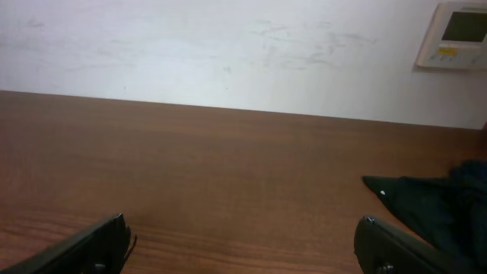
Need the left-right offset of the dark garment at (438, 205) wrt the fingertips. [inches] About 11.0 in to the right, I think.
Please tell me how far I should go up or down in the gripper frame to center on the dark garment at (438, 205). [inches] You'd move 6.4 in down.
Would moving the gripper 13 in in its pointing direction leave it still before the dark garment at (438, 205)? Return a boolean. False
